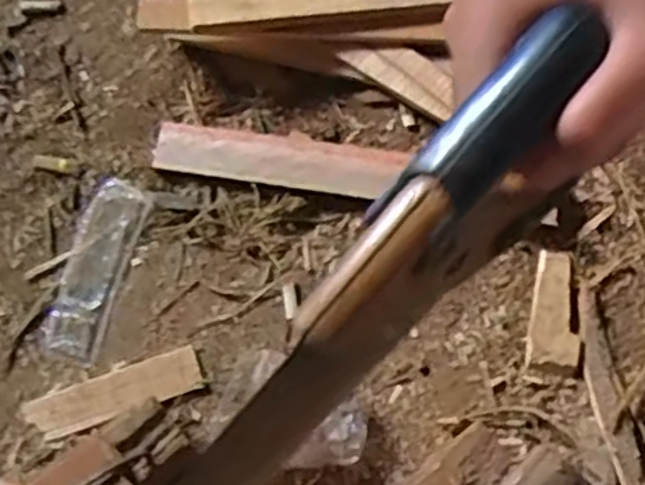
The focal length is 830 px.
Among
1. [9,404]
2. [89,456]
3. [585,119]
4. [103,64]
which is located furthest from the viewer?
[103,64]

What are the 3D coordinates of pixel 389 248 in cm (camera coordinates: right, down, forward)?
(2.3, 0.2, 27.8)

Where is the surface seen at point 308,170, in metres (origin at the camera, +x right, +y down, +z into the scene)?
(-0.010, -0.053, 0.604)

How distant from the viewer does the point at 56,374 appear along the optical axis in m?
0.590

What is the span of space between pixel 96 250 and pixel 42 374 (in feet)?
0.315

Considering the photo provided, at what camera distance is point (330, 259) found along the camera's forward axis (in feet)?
1.965

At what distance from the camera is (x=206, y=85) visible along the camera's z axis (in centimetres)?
64.7

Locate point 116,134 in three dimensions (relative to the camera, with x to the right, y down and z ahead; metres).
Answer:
(-0.157, -0.083, 0.635)

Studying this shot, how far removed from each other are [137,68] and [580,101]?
1.483ft

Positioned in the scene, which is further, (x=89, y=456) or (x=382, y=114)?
(x=382, y=114)

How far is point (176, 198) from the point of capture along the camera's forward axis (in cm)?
61.7

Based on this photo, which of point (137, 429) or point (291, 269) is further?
point (291, 269)

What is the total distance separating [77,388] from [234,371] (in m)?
0.112

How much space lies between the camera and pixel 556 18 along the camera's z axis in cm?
27.8

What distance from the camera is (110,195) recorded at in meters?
0.623

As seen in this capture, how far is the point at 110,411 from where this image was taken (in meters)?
0.577

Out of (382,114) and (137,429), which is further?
(382,114)

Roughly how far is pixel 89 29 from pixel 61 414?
0.978 feet

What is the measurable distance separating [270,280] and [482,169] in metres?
0.337

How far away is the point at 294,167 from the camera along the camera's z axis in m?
0.606

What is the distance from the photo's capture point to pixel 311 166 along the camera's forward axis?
0.605 meters

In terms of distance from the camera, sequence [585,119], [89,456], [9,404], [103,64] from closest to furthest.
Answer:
[585,119] → [89,456] → [9,404] → [103,64]

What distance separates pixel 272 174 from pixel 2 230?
206 millimetres
